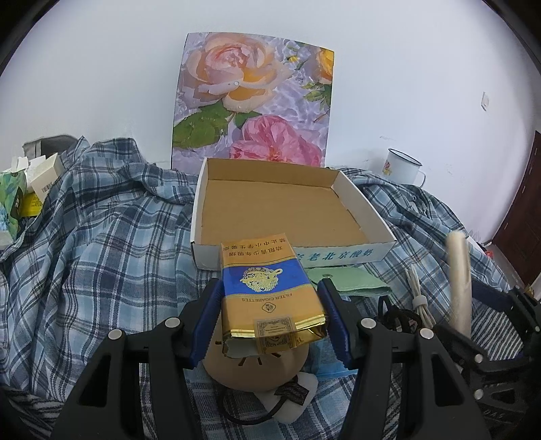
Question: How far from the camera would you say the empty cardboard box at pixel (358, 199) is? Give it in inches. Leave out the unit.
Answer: 12.2

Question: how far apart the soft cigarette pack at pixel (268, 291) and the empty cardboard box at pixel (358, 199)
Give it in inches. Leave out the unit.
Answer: 10.2

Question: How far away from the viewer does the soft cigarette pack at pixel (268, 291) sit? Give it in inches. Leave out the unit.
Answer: 4.3

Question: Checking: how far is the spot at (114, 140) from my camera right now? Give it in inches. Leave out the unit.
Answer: 10.9

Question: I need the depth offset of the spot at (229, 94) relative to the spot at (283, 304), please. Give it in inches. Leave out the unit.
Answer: 8.3

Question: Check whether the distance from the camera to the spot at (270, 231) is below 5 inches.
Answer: no

